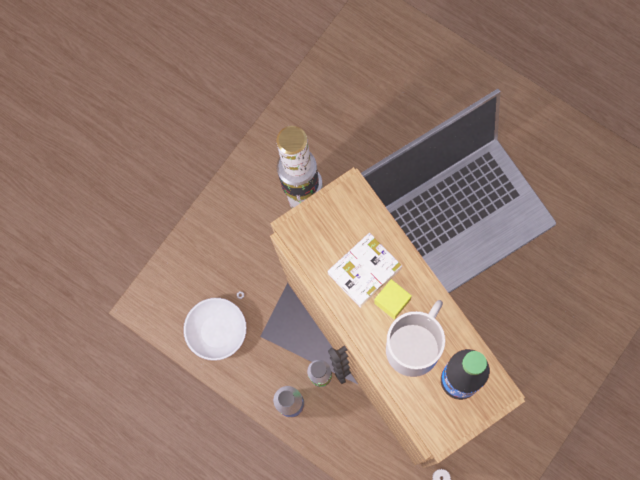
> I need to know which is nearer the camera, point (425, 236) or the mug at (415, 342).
the mug at (415, 342)
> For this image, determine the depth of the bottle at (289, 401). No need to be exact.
6 ft
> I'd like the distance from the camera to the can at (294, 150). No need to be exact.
6 ft
